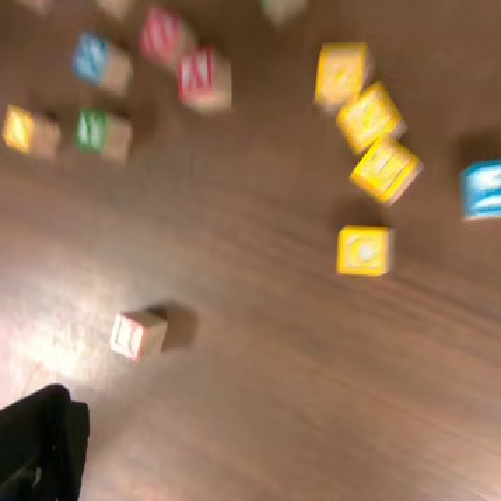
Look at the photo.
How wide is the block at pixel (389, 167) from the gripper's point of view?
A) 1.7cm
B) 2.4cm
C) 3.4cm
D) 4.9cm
C
